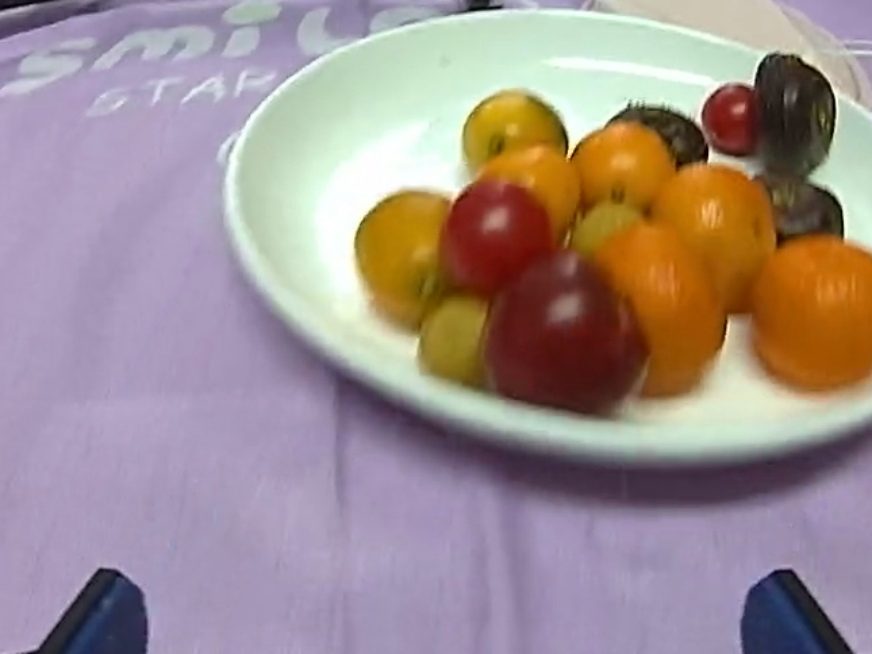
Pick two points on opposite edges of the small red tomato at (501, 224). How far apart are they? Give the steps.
True size ≈ 2.9 cm
Edges: (442, 269), (535, 200)
Apparent size = √((535 − 442)² + (269 − 200)²) = 116 px
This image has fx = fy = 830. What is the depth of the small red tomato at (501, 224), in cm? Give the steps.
Distance = focal length × true size / apparent size = 830 × 2.9 / 116 = 20.8 cm
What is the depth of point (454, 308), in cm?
21.3
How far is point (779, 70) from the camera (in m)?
0.291
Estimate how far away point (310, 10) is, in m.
0.414
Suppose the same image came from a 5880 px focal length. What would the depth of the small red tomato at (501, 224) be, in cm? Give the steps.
Distance = focal length × true size / apparent size = 5880 × 2.9 / 116 = 147.0 cm
